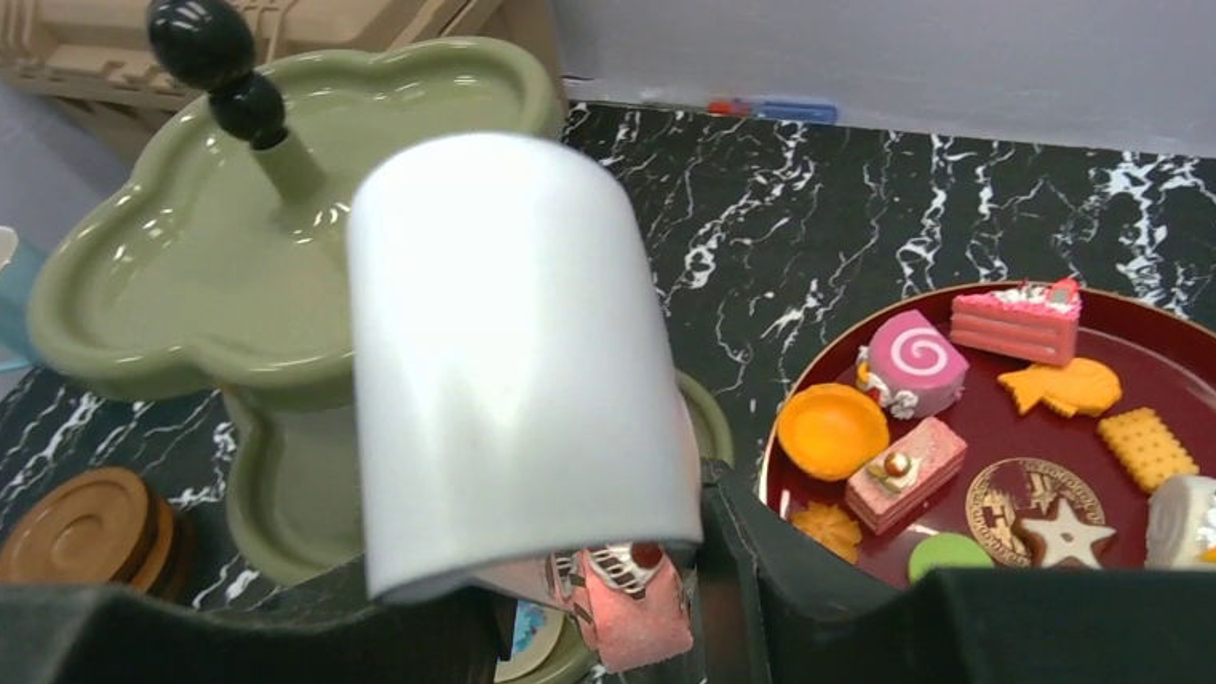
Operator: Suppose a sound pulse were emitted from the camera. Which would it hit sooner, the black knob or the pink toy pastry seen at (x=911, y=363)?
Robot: the black knob
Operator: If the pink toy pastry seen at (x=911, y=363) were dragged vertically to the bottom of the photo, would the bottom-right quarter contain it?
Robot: yes
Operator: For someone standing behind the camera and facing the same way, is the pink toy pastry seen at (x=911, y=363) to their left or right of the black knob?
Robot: right
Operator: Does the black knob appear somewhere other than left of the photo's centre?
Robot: no
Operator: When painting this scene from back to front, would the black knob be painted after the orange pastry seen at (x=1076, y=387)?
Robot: yes
